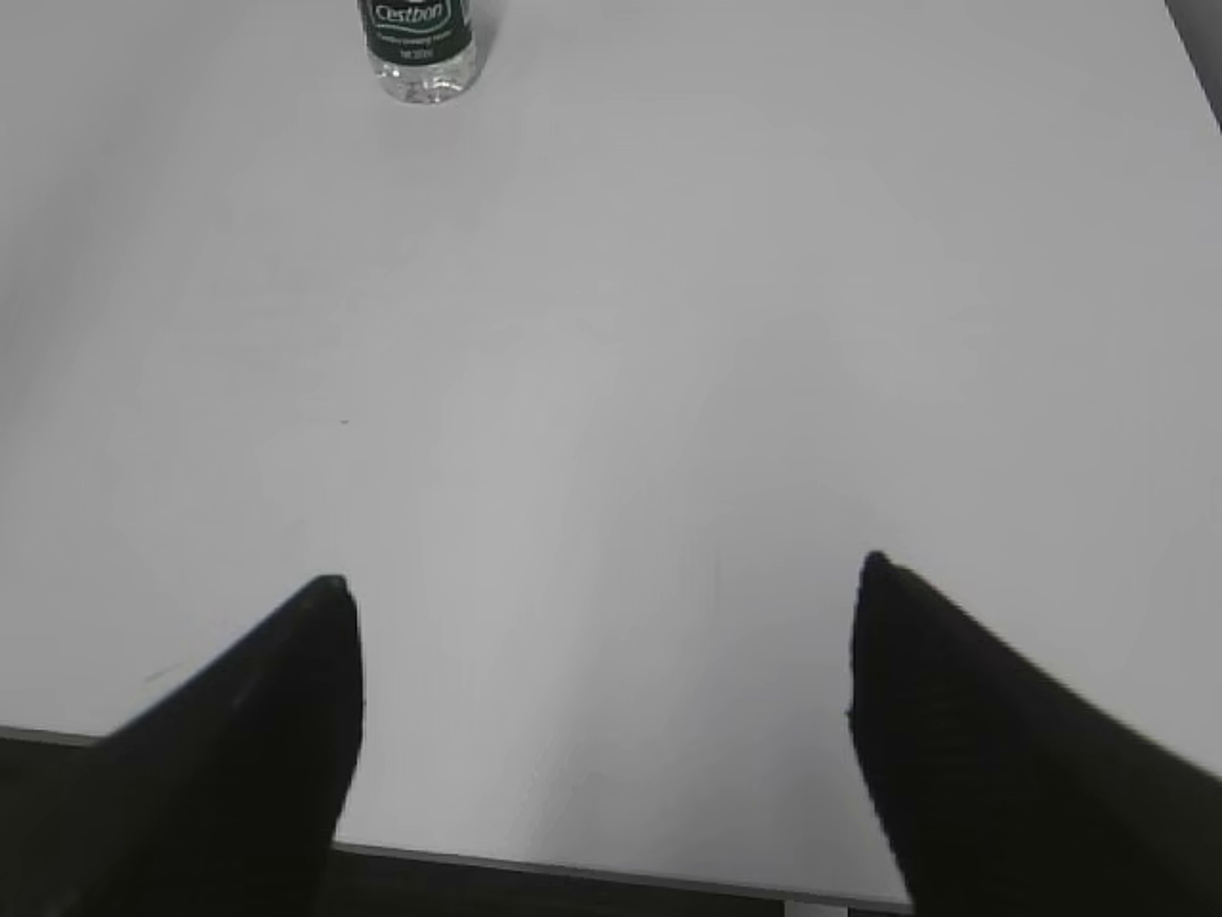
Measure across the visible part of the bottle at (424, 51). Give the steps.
True span ≈ 5.9 cm
Edges: (369, 51), (476, 51)
Apparent span = 476 − 369 = 107 px
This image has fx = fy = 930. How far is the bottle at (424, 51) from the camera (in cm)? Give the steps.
Distance = focal length × true span ÷ apparent span = 930 × 5.9 ÷ 107 = 51.3 cm
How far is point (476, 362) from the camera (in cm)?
42.6
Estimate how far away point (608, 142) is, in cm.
51.6
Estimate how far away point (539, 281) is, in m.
0.455
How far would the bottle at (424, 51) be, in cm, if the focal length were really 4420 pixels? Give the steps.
Distance = focal length × true span ÷ apparent span = 4420 × 5.9 ÷ 107 = 243.7 cm
